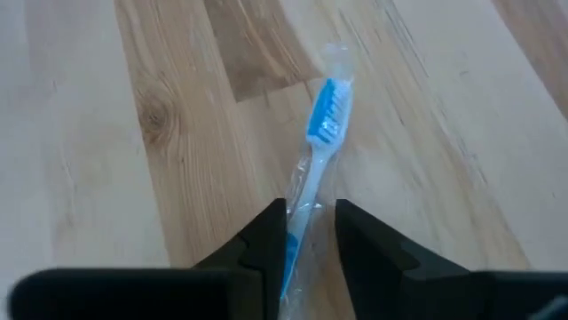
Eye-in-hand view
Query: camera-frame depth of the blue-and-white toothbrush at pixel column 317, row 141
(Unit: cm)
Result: Close to 11.8 cm.
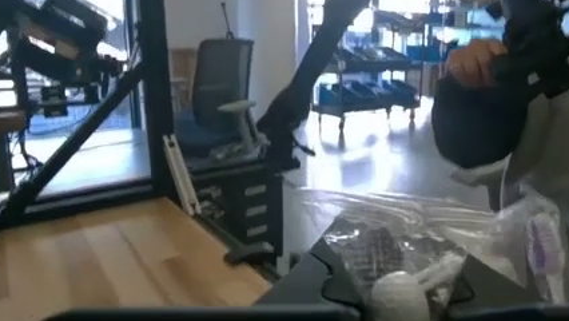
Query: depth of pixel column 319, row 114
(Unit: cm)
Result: Close to 490.6 cm.
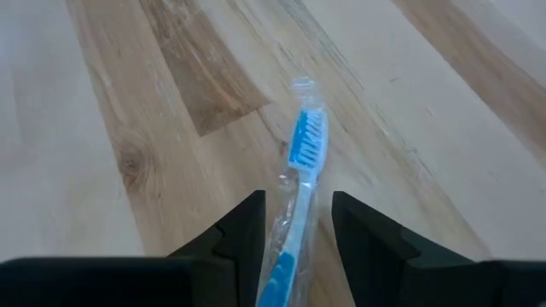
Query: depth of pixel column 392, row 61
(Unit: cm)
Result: Close to 14.5 cm.
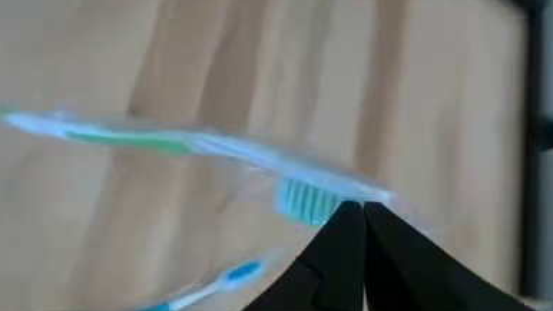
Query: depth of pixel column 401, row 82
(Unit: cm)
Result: Close to 41.3 cm.
